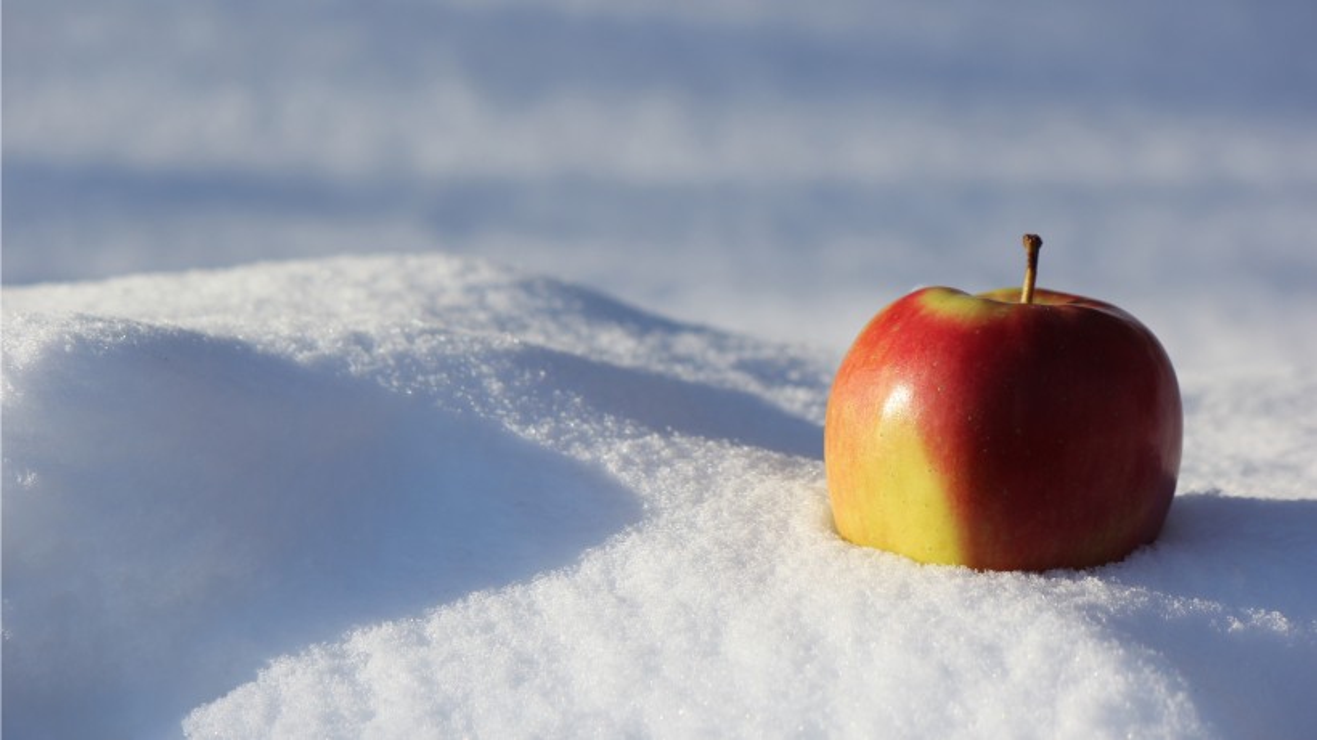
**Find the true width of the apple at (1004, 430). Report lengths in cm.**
7.5 cm

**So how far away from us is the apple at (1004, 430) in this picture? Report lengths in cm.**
48.7 cm

